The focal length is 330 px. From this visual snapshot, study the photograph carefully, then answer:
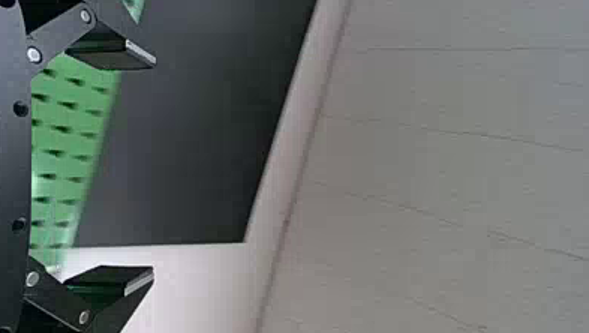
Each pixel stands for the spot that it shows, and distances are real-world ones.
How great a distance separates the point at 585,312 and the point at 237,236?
106.0cm

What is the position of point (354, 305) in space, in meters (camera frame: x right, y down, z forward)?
(0.224, 0.519, 1.199)

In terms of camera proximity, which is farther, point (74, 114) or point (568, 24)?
point (568, 24)

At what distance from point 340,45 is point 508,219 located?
3.148ft

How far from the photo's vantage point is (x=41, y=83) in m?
0.616

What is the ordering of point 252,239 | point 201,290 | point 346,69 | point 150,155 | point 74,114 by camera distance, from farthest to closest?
point 346,69
point 252,239
point 201,290
point 150,155
point 74,114

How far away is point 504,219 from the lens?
3.168 ft

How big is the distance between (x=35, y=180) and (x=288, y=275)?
3.289 ft

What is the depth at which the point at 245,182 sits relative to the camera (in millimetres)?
1173

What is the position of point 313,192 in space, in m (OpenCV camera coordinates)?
(0.084, 0.113, 1.394)

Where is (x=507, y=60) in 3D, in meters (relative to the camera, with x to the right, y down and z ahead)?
(0.697, -0.347, 1.035)

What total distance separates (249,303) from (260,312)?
0.339 feet

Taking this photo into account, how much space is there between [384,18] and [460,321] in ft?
3.813

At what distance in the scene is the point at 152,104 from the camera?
85.7 cm

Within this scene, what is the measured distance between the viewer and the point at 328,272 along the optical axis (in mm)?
1288

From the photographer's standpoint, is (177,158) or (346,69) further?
(346,69)

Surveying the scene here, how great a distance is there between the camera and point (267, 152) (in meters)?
1.226

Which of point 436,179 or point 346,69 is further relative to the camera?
point 346,69

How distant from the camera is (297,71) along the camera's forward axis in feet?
4.255

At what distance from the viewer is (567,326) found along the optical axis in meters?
0.838

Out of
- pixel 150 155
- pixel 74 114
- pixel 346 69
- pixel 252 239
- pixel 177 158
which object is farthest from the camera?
pixel 346 69

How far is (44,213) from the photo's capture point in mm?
666

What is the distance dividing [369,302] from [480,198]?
0.529 metres
